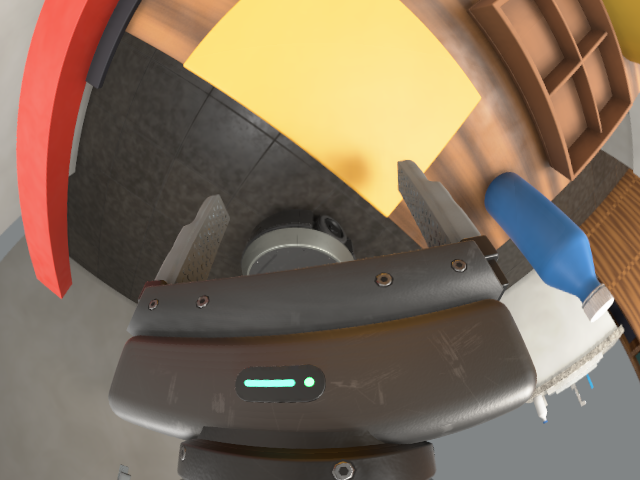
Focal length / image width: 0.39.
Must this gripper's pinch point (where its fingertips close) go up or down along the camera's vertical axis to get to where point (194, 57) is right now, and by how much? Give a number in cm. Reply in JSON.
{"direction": "up", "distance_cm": 8.6}

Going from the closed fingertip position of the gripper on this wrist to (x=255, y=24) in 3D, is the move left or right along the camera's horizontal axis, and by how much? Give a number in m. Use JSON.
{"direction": "left", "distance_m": 0.034}

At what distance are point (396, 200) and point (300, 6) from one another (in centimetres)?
15.9

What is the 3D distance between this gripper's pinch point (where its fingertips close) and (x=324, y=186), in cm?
99.1

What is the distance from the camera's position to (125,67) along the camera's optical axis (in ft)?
2.288

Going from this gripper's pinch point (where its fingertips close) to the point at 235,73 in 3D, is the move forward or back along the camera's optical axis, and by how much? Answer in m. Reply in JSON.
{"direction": "back", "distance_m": 0.022}

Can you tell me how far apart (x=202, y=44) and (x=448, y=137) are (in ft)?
0.626

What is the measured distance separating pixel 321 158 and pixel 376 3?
4.97 inches

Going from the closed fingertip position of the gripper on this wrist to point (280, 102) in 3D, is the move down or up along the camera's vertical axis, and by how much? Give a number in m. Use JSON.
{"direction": "up", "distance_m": 0.056}

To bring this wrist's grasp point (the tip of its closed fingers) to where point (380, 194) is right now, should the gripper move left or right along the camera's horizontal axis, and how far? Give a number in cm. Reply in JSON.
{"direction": "right", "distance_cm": 5.2}

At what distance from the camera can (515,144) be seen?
9.73 inches

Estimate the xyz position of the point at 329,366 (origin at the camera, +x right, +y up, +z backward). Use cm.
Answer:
(0.2, -2.5, -4.6)

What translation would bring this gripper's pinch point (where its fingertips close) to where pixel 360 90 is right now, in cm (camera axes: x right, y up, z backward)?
(3.5, 6.9, 0.3)

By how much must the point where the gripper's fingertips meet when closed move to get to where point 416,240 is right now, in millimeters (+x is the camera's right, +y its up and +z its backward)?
(147, -31, -196)

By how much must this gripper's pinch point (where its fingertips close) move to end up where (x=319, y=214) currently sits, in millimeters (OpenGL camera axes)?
(5, 93, -1060)

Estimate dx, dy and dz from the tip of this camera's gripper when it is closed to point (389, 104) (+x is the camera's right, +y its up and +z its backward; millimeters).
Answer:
(56, 64, -4)

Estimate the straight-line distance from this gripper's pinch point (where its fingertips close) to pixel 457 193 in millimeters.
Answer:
244

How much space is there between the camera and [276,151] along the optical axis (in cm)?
101.3

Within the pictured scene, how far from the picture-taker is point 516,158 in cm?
25.9

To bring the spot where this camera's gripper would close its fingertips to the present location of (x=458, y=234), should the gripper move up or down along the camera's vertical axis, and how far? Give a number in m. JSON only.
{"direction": "down", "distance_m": 0.028}
